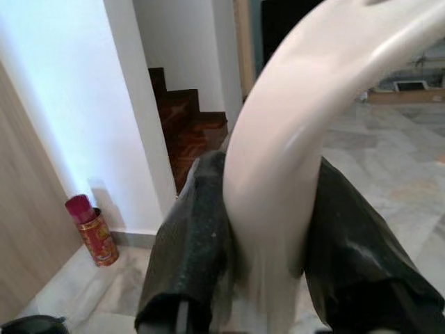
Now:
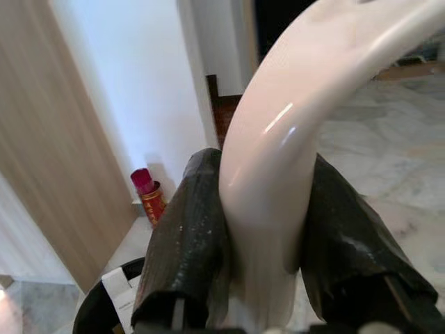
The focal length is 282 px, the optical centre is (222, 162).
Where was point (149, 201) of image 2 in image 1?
[86, 231]
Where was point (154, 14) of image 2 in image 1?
[85, 30]
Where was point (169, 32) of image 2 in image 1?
[103, 51]
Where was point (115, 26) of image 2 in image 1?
[45, 41]
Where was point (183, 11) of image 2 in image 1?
[116, 29]
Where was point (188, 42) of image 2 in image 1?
[124, 63]
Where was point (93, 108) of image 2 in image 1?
[31, 125]
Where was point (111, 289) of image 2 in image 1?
out of view
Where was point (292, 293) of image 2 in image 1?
on the gripper
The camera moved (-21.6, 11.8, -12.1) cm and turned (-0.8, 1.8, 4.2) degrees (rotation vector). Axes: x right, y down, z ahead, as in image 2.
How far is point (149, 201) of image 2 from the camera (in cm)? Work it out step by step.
Match in image 1: (86, 231)
Lens distortion: small
With the camera's turn undone = (86, 231) rotated by (0.8, -1.8, -4.2) degrees = (81, 238)
Shift in x = 81 − 149 = -68 px
Pixels from centre = 81 − 222 = -141 px
Depth = (focal length × move right − pixels from centre × move ahead) / shift = (282 × (-21.6) − (-141) × (-12.1)) / (-68) = (-6091.2 − 1706.1) / (-68) = -7797.3 / (-68) = 114.7 cm
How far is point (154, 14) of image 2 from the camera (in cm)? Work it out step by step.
Match in image 1: (85, 30)
Lens distortion: small
With the camera's turn undone = (85, 30) rotated by (0.8, -1.8, -4.2) degrees = (63, 34)
Shift in x = 63 − 154 = -91 px
Pixels from centre = 63 − 222 = -159 px
Depth = (focal length × move right − pixels from centre × move ahead) / shift = (282 × (-21.6) − (-159) × (-12.1)) / (-91) = (-6091.2 − 1923.9) / (-91) = -8015.1 / (-91) = 88.1 cm
